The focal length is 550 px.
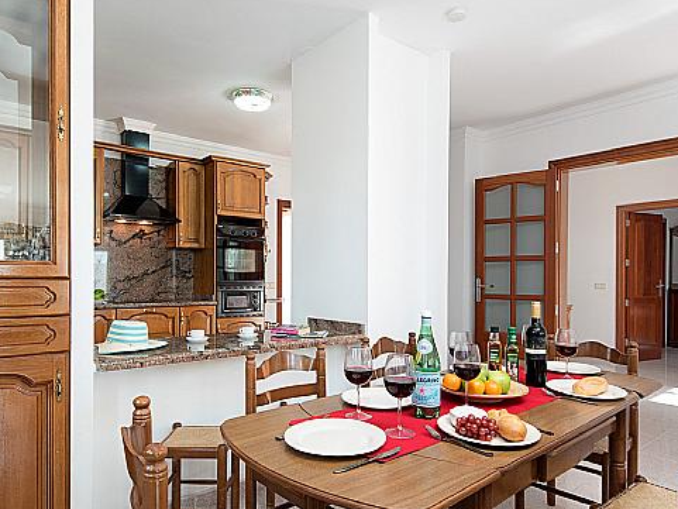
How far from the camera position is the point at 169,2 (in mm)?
3094

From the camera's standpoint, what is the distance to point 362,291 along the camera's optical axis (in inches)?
129

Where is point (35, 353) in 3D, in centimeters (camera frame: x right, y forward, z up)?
(-113, 199, -37)

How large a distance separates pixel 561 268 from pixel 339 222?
2840 millimetres

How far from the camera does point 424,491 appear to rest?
1.13 metres

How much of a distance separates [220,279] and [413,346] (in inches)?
133

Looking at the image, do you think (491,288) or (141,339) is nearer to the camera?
(141,339)

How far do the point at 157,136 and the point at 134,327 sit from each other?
3.81 m

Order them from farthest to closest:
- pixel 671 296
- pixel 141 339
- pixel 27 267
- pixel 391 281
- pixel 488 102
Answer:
pixel 671 296 → pixel 488 102 → pixel 391 281 → pixel 141 339 → pixel 27 267

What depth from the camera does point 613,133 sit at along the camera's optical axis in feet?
15.9

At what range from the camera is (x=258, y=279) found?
231 inches

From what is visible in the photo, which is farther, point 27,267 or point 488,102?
point 488,102

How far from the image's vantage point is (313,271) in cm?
362

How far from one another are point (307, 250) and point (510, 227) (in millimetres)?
2755

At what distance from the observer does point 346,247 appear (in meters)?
3.39

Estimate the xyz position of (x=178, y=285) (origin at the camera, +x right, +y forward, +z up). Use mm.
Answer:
(-1772, 5967, -344)

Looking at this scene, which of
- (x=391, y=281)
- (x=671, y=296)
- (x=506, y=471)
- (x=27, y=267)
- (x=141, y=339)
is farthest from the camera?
(x=671, y=296)

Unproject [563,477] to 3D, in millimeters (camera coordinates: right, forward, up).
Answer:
(1270, 3118, -1266)

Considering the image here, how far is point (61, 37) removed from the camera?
2108 mm

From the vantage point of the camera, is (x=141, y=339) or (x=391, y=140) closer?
(x=141, y=339)

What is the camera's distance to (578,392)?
1.90 m

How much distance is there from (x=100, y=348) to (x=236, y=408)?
0.79 metres

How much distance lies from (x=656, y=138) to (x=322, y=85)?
2833 mm
